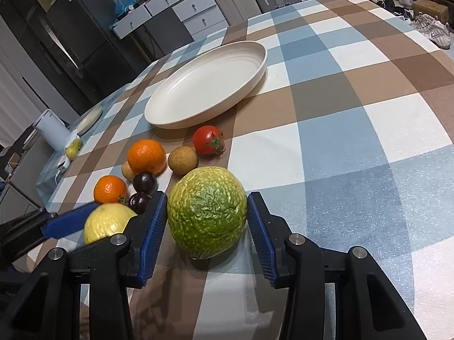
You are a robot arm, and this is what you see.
Flicking between left and right images of a stereo camera here, which would appear to jump more: the red tomato near 207,138 or the green wrinkled fruit near 207,203? -> The green wrinkled fruit
If the two objects were slid sideways until they lined up along the camera's line of sight, which would block the other from view, the red tomato near 207,138 or the green wrinkled fruit near 207,203? -> The green wrinkled fruit
